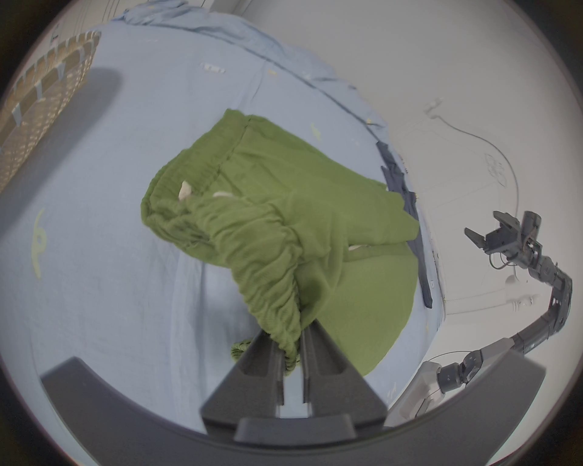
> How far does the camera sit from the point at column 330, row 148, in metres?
0.294 metres
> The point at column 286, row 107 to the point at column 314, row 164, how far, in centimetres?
16.7 centimetres
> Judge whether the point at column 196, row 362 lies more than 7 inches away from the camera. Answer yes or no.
No
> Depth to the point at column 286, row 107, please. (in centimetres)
25.7 centimetres
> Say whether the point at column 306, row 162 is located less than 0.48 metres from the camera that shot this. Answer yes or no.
Yes
